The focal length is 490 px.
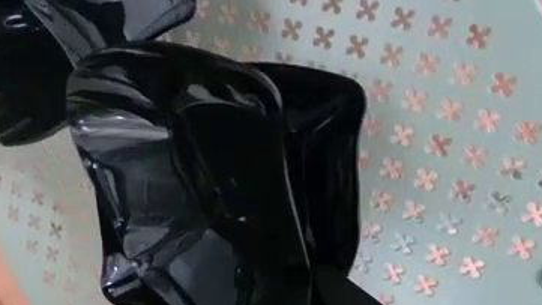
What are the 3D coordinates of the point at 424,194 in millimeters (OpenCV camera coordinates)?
(49, 14, 156)

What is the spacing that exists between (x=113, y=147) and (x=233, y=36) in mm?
67

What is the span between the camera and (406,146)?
0.514 feet

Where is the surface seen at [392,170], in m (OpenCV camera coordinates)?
(0.039, 0.006, 0.159)

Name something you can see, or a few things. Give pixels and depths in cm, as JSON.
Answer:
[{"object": "mini shaped plate", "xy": [213, 184], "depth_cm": 11.8}]

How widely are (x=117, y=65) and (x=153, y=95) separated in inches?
0.46

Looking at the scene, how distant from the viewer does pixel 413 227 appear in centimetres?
15.8

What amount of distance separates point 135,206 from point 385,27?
3.65 inches

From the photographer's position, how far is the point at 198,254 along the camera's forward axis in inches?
4.89

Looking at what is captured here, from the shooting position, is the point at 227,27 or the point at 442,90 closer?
the point at 442,90

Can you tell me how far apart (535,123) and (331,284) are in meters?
0.092

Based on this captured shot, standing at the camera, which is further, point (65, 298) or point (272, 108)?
point (65, 298)

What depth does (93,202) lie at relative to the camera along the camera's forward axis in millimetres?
194

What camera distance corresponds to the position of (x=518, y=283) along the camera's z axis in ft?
0.490

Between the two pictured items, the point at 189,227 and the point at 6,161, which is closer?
the point at 189,227

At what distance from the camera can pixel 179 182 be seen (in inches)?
4.76

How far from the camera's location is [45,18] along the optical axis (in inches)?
6.50

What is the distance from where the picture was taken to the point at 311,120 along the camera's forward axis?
13.1 cm
